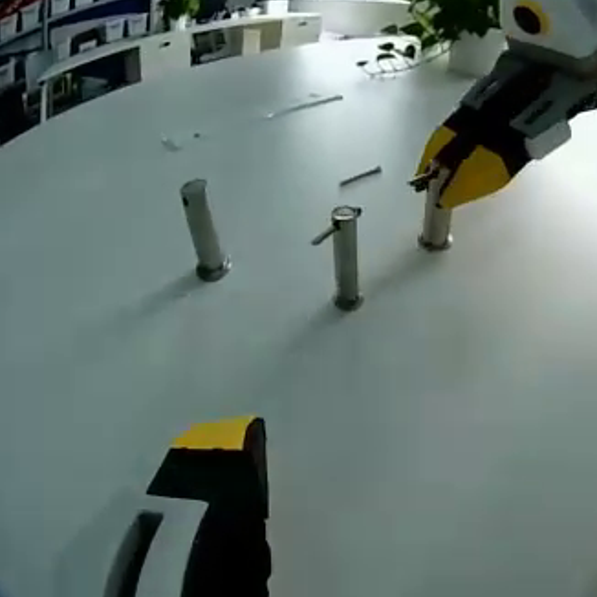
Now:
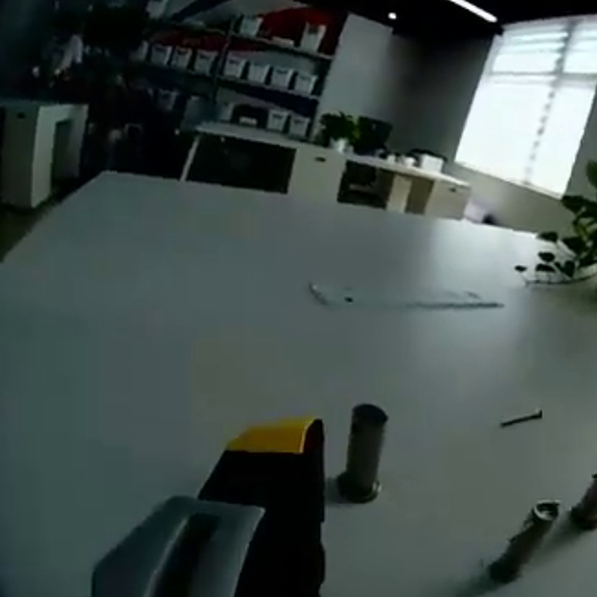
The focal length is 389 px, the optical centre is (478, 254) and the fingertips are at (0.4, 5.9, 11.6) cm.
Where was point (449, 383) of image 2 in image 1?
[291, 169]
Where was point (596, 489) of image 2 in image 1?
[430, 211]
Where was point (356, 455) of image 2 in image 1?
[196, 234]
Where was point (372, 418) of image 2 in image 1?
[196, 193]
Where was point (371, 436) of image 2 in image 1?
[199, 208]
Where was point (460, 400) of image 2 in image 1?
[301, 179]
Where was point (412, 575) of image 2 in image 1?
[264, 325]
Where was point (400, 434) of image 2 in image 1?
[246, 219]
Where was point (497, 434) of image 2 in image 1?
[337, 195]
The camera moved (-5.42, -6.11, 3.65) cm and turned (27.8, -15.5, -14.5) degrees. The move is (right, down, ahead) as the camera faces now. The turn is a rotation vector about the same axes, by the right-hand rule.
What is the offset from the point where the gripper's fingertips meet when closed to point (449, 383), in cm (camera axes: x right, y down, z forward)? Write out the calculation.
In image 1: (291, 169)
Lens distortion: too large to triangulate
Depth by eye ≈ 35.9 cm
Right of the camera ≈ -2.8 cm
Down from the camera ≈ 12.4 cm
From the fingertips = (right, down, depth) - fingertips = (-2.8, 12.4, 35.9) - (0.4, 5.9, 11.6) = (-3.2, 6.5, 24.3) cm
Between the fingers? no
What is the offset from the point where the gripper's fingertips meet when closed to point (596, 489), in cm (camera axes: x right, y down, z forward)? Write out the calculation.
In image 1: (430, 211)
Lens distortion: too large to triangulate
Depth by eye ≈ 21.3 cm
Right of the camera ≈ 7.7 cm
Down from the camera ≈ 15.5 cm
From the fingertips = (right, down, depth) - fingertips = (7.7, 15.5, 21.3) - (0.4, 5.9, 11.6) = (7.3, 9.6, 9.7) cm
Between the fingers? no
